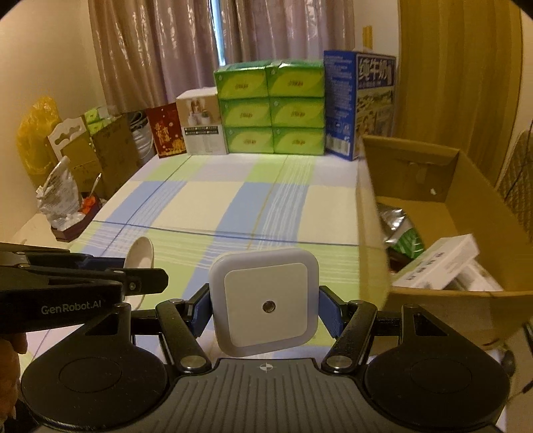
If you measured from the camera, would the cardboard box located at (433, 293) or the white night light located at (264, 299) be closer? The white night light, it seems.
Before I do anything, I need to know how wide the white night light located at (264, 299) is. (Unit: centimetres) Roughly 5.3 cm.
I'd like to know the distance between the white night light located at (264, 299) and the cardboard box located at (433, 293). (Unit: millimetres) Just about 137 mm.
